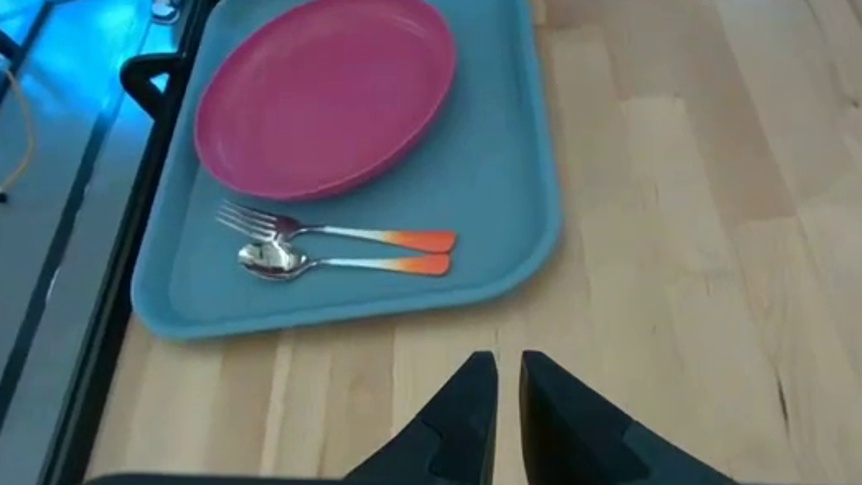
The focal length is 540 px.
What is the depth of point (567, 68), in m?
0.47
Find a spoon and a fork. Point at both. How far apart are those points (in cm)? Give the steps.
Spoon: at (272, 259), depth ≈ 42.1 cm
Fork: at (272, 226), depth ≈ 45.6 cm
Gap across the image ≈ 3.2 cm
Depth gap = 45.6 - 42.1 = 3.5 cm
Straight-line distance = sqrt(gap across the image^2 + depth gap^2) = sqrt(3.2^2 + 3.5^2) = 4.7 cm
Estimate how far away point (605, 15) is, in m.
0.49
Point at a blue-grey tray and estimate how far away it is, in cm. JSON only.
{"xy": [470, 185], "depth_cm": 43.2}
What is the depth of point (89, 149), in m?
2.06
